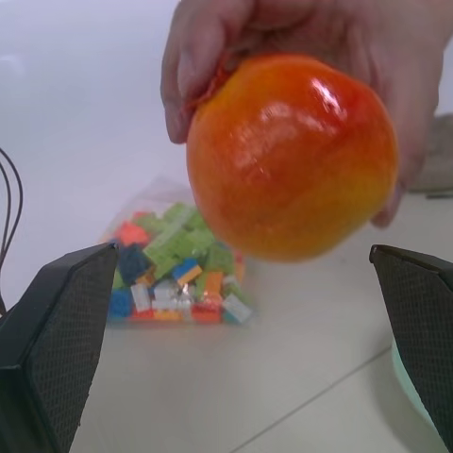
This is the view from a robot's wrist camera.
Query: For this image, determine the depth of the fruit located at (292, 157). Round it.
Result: 10 cm
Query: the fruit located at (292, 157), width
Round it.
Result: 6 cm
